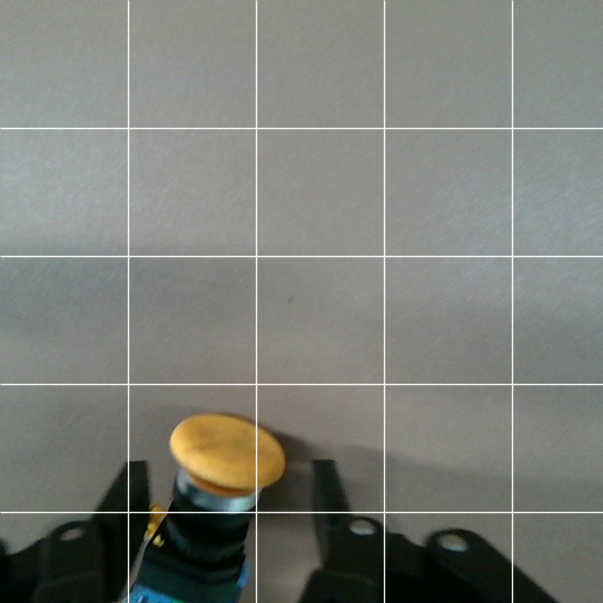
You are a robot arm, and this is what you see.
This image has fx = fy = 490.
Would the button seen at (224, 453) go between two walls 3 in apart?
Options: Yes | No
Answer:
Yes
